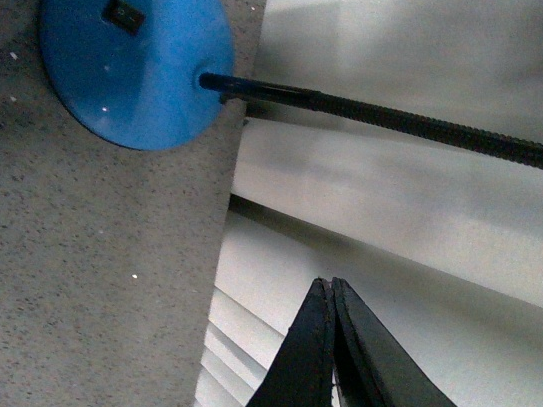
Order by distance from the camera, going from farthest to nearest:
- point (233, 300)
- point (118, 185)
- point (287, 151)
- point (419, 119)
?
point (233, 300)
point (287, 151)
point (118, 185)
point (419, 119)

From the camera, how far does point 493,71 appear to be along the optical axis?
0.763ft

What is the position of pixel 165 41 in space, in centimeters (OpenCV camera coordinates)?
(-7.1, -10.9, 26.9)

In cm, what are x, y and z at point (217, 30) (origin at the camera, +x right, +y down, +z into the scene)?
(-4.1, -13.0, 30.0)

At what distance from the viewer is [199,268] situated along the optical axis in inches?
14.69

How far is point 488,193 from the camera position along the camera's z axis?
0.213 m

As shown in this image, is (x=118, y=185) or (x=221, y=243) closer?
(x=118, y=185)

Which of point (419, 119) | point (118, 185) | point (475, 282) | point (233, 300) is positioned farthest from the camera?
point (233, 300)

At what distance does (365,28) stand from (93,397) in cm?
35.7

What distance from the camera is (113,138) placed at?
0.278 m

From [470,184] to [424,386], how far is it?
186 mm

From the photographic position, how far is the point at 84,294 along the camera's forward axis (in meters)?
0.302

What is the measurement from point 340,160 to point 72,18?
0.193m

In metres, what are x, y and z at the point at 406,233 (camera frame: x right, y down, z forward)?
(0.085, 0.019, 0.246)

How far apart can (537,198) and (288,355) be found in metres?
0.186

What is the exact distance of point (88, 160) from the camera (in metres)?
0.279

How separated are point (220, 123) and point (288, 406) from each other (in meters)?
0.308

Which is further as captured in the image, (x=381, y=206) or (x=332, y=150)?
(x=332, y=150)

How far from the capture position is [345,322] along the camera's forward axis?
0.082 metres

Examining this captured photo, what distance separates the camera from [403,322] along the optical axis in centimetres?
25.8

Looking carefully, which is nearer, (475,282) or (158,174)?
(475,282)

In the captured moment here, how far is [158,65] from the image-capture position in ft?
0.888

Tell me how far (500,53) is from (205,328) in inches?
13.28
